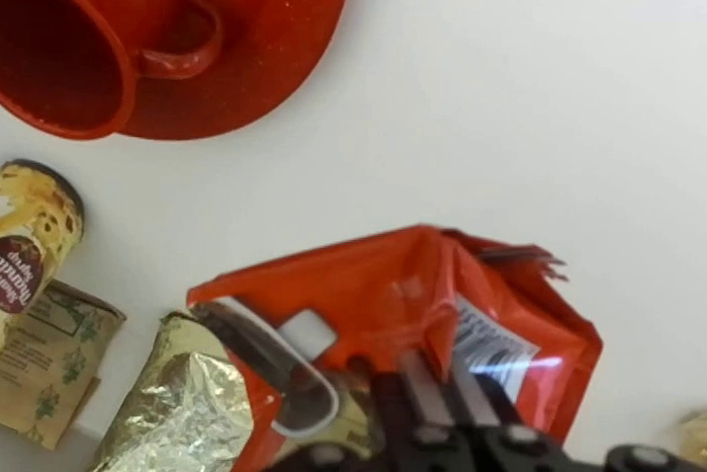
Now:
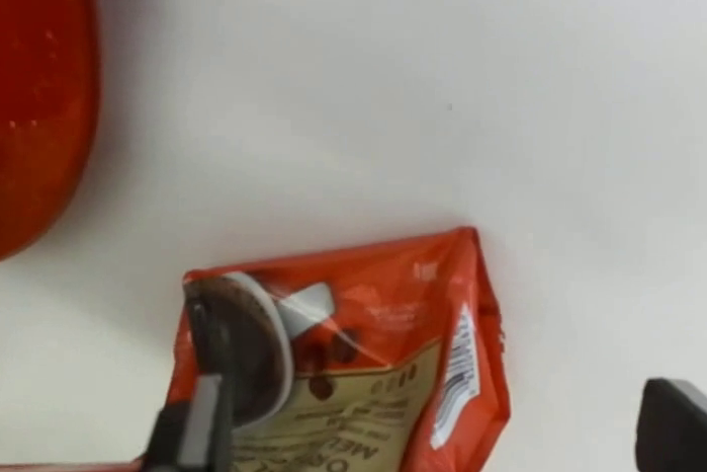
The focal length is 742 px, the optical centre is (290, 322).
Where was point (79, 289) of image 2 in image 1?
[310, 139]
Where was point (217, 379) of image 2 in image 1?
on the gripper
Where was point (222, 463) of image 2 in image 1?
on the gripper
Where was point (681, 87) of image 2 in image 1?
out of view
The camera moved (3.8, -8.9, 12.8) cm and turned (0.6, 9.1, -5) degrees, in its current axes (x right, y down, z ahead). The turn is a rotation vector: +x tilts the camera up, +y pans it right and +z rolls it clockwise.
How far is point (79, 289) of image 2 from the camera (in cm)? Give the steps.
In image 1: (310, 139)
Lens distortion: small
With the camera's turn undone = (310, 139) rotated by (-0.6, -9.1, 5) degrees = (208, 143)
Disparity in y = 143 - 289 = -146 px
Pixels from centre = 143 - 322 = -179 px
Depth = (focal length * move down - pixels from centre * move ahead) / disparity = (742 * (-8.9) - (-179) * 12.8) / (-146) = (-6603.8 - (-2291.2)) / (-146) = -4312.6 / (-146) = 29.5 cm
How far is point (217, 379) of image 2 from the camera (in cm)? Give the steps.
In image 1: it moves with the camera, so can't triangulate
Depth by eye ~ 15.0 cm
